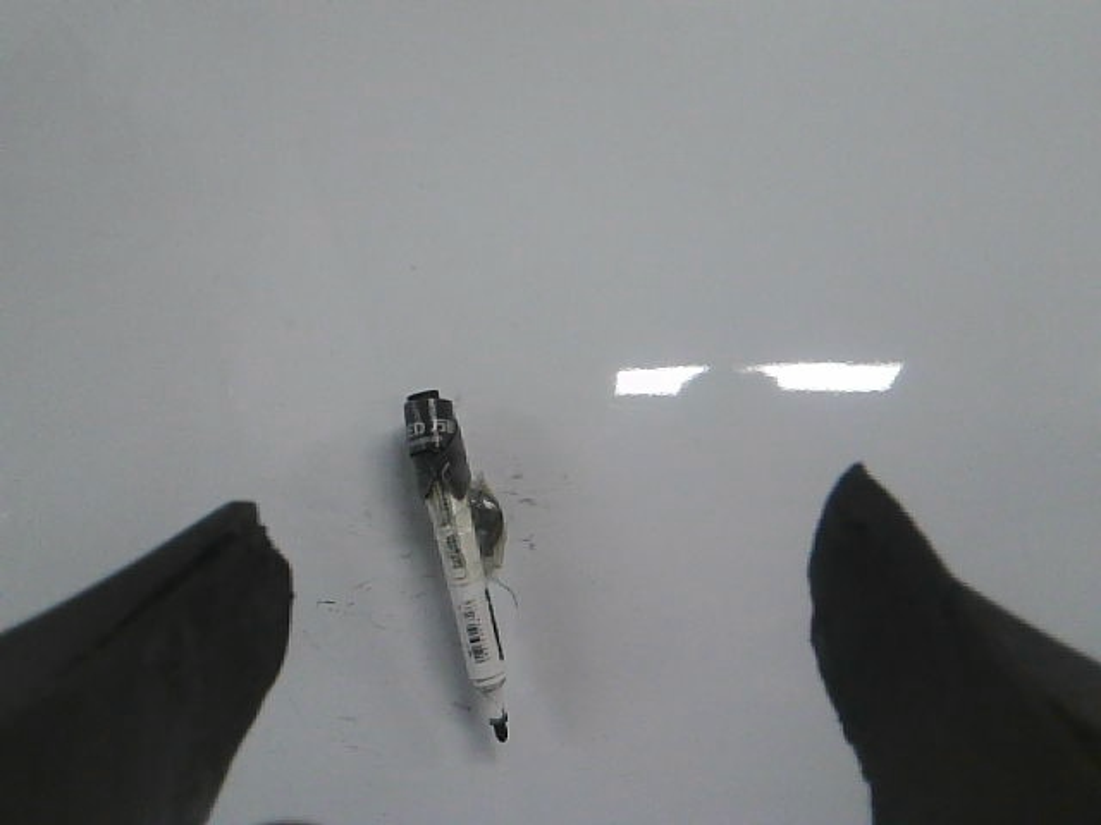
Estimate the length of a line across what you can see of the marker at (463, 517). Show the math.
Real size ≈ 11.2 cm
Opposite edges: (430, 391), (505, 672)
Size in the image = √((505 - 430)² + (672 - 391)²) = 291 px
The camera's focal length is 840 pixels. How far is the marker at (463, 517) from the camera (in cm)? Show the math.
Distance from the camera = focal length · real size / size in the image = 840 · 11.2 / 291 = 32.3 cm
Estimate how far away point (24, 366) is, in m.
0.36
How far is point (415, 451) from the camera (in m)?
0.32
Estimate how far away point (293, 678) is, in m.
0.34
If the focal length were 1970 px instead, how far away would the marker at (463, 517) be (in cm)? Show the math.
Distance from the camera = focal length · real size / size in the image = 1970 · 11.2 / 291 = 75.8 cm
